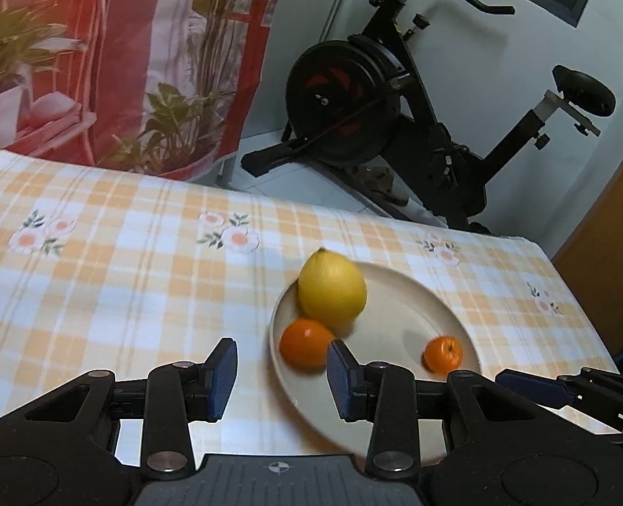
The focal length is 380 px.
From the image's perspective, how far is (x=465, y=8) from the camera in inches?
44.19

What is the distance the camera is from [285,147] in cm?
147.6

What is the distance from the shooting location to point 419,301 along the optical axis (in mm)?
372

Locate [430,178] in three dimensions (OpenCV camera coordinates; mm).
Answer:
(408, -251, 1249)

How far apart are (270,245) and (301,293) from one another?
0.325 ft

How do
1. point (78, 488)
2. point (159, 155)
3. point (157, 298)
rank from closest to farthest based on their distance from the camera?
point (78, 488) < point (157, 298) < point (159, 155)

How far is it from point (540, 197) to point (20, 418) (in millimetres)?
1528

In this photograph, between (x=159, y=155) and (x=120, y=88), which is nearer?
(x=120, y=88)

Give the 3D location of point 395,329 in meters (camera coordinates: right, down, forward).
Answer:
(0.079, 0.070, 0.348)

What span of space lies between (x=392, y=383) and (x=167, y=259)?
0.279 meters

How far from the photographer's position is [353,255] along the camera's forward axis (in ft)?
1.370

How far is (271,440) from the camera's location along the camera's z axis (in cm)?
24.3

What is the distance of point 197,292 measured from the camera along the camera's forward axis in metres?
0.315

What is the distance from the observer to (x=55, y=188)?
13.53 inches

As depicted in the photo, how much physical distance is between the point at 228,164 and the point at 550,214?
3.838 ft

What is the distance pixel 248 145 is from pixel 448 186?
78.6cm

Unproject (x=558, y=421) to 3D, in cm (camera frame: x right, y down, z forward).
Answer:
(5.5, 3.6, 6.5)

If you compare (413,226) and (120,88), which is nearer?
(413,226)

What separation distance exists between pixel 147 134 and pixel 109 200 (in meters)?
0.400

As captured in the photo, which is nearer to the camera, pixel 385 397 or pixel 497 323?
pixel 385 397

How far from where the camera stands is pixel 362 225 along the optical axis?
469 mm

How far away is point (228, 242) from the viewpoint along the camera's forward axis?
37.1 cm

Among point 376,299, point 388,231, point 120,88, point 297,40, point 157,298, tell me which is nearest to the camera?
point 157,298
